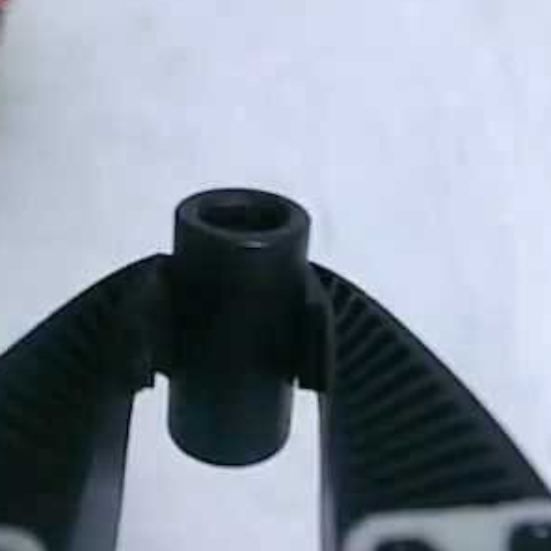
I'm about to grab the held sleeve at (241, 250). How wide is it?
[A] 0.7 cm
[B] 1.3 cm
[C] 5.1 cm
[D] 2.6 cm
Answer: [D]
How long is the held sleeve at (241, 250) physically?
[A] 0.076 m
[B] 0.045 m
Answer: [B]
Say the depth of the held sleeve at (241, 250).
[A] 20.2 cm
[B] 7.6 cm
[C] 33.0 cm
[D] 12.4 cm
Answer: [D]
